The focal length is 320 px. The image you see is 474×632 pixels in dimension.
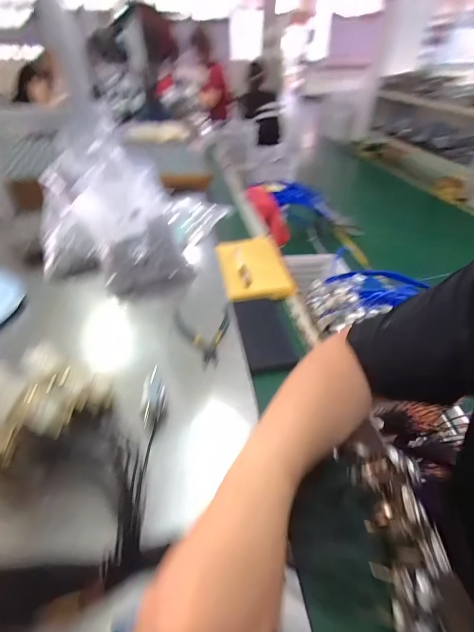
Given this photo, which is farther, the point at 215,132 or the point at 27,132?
the point at 215,132

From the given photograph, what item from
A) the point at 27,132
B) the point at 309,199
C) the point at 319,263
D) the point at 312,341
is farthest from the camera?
the point at 309,199

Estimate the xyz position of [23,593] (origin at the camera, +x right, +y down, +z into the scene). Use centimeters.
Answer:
(-16.3, 21.2, 24.2)

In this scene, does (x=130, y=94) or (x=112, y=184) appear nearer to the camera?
(x=112, y=184)

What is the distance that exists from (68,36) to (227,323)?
0.681 metres

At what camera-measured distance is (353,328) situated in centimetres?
36.5

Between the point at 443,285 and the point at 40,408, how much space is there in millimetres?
399

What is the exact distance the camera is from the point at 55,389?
1.102ft

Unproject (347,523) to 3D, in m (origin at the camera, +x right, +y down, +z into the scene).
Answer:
(0.102, 0.192, 0.292)

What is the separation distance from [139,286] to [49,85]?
505 millimetres

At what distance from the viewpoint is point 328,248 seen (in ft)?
8.473

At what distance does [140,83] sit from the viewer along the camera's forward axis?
6.176 feet

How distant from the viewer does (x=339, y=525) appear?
0.292 m

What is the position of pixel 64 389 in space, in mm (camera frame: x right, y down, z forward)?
(-187, 79, 342)

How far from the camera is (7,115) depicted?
2.382 feet

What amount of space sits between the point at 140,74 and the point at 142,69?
0.033 meters

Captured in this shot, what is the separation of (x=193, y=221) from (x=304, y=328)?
41.6 cm

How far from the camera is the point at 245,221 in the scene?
88.0cm

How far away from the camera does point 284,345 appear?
0.638 m

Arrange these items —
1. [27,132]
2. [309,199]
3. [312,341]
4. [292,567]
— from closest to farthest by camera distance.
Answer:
[292,567]
[312,341]
[27,132]
[309,199]

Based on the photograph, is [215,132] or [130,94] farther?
[215,132]

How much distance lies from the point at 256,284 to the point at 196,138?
4.952 feet

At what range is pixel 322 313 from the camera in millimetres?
1067
